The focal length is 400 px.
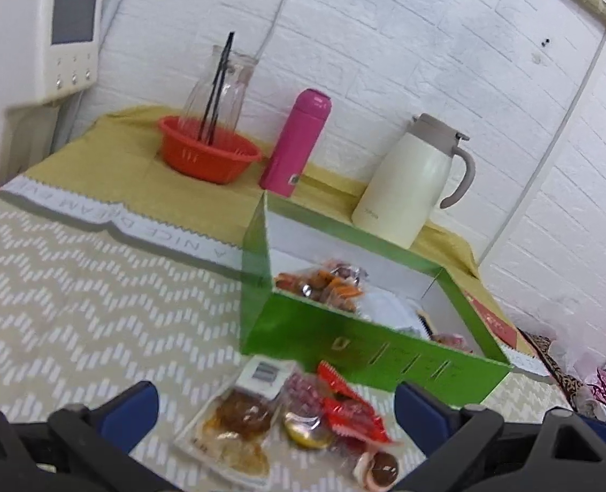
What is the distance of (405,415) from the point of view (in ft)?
0.42

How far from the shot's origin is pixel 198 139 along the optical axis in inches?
24.07

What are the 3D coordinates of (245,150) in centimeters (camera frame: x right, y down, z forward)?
(-10.3, -17.4, 70.2)

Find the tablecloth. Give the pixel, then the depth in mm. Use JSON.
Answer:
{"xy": [51, 307], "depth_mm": 256}

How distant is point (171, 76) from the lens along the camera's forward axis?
675mm

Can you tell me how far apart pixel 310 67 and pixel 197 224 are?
1.340 feet

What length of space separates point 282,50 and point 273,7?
0.09 m

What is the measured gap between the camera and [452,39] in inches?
27.03

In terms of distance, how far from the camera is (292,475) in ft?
0.76

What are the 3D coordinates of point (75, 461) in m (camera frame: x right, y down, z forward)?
(-0.050, 0.046, 0.067)

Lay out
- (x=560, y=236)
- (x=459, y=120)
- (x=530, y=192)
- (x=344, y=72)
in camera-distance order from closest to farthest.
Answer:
(x=344, y=72) → (x=459, y=120) → (x=530, y=192) → (x=560, y=236)

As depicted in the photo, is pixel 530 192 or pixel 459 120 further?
pixel 530 192

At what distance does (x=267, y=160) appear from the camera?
763 mm

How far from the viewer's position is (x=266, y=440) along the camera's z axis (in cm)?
24.8

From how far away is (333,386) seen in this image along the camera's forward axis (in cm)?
29.9

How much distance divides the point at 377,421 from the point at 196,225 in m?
0.31

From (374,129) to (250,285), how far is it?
1.719ft

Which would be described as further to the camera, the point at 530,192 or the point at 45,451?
the point at 530,192
